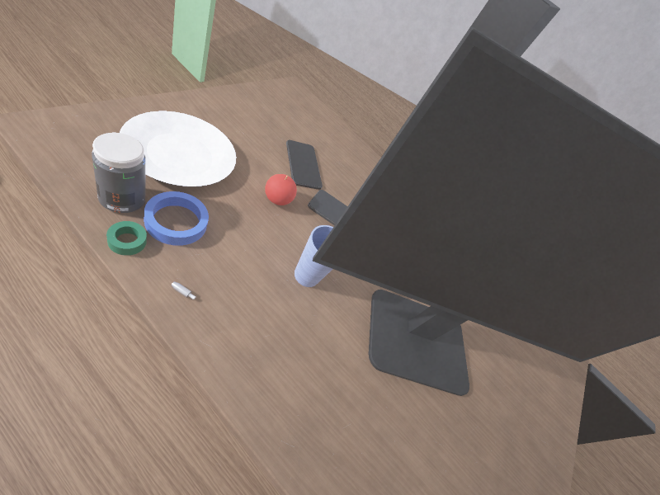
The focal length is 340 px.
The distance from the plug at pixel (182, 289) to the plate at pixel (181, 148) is 13 inches.
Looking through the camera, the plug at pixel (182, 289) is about 21 inches away.
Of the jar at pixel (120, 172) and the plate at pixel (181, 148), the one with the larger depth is the plate.
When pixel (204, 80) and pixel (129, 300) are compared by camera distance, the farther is pixel (204, 80).
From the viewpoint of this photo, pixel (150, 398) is 47 inches away.
